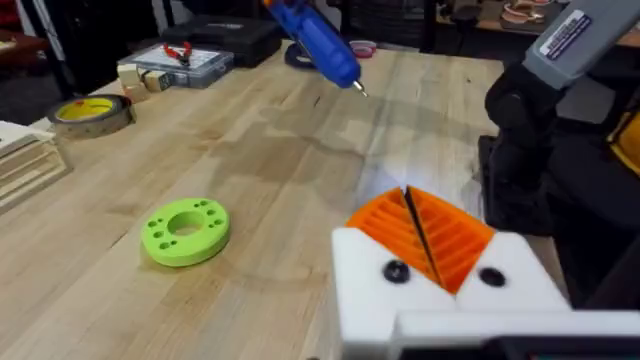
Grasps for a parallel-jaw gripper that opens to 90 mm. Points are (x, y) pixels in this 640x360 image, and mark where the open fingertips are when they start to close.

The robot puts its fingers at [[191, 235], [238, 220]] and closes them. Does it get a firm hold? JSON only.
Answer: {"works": true}

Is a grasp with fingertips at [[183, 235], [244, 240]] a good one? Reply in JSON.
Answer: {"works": true}

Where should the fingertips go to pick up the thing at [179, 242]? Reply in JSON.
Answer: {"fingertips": [[181, 231], [219, 271]]}

